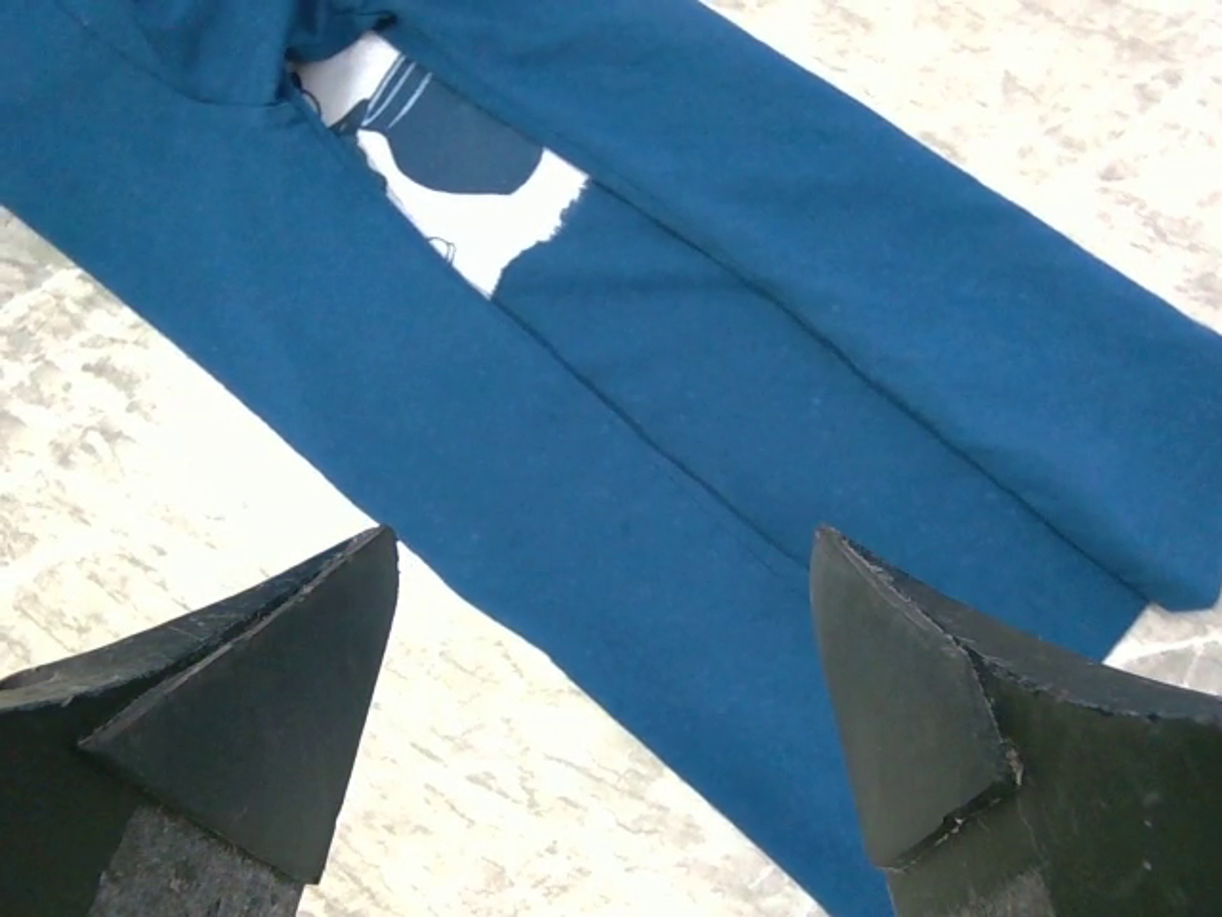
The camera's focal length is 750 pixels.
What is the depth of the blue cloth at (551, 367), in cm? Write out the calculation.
Actual size ≈ 23.6 cm
Edges: (405, 539), (803, 73)
Size in the image = √((803 - 405)² + (539 - 73)²) = 613 px
Depth = focal length × actual size / size in the image = 750 × 23.6 / 613 = 28.9 cm
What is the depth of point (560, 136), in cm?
29.4
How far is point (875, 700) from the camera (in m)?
0.11
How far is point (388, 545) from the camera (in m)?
0.15
